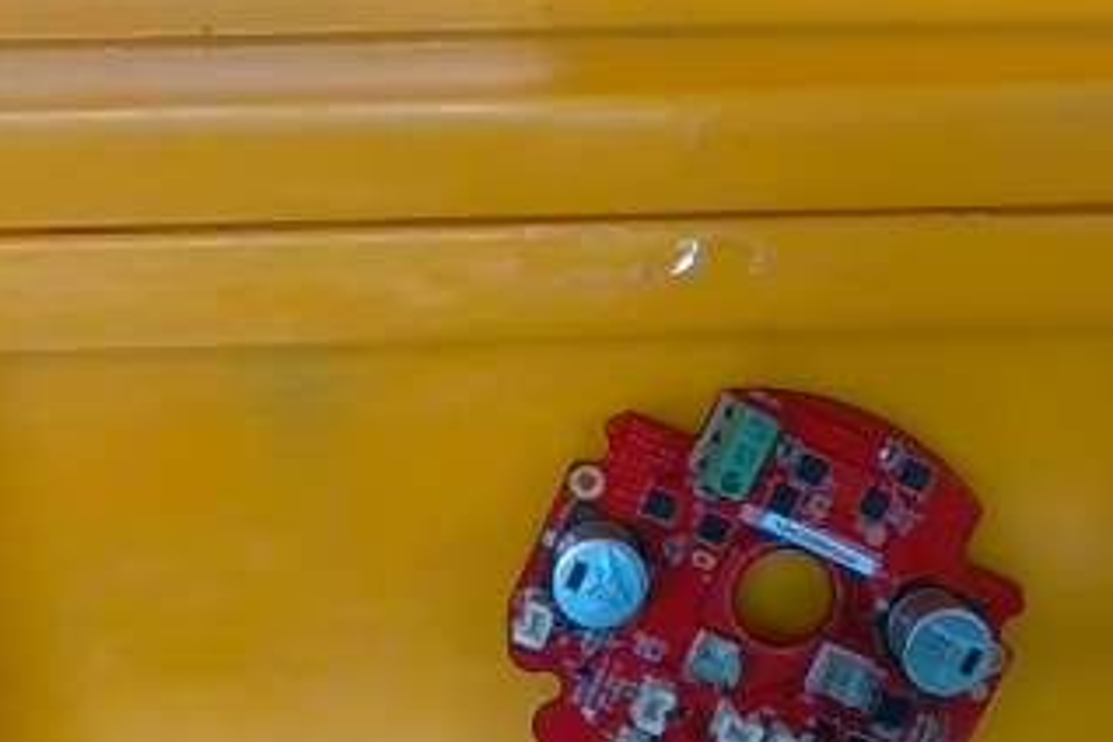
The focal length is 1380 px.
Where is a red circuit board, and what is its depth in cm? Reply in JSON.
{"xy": [684, 726], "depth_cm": 25.8}
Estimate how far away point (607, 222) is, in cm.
17.5
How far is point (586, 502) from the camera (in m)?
0.249
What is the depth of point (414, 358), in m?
0.245
